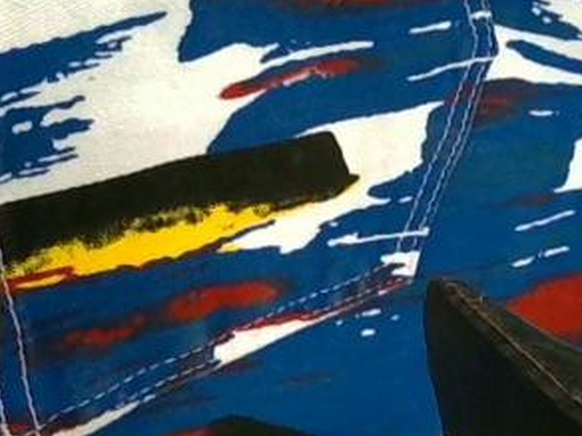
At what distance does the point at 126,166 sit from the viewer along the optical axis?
18.3cm

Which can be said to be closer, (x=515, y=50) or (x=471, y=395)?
(x=471, y=395)

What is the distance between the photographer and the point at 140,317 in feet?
0.629

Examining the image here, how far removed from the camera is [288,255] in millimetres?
215

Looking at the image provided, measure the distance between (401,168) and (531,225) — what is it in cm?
6.5

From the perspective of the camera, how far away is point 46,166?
0.563ft

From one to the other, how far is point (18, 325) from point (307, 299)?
8.1cm

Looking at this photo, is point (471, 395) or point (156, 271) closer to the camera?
point (471, 395)

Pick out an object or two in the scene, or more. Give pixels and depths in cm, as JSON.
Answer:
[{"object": "back pocket", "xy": [214, 22], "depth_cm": 18.2}]

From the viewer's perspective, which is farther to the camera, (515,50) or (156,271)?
(515,50)

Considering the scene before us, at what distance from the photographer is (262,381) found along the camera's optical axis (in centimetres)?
21.9

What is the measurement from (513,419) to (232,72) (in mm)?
115

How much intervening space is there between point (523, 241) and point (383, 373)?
0.068 meters

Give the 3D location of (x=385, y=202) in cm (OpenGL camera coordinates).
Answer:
(2.7, 0.5, -23.0)

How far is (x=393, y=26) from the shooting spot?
213 millimetres

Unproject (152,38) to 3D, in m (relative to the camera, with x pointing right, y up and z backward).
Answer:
(-0.031, 0.040, -0.173)

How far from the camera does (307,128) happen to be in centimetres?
20.9

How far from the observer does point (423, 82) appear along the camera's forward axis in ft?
0.742
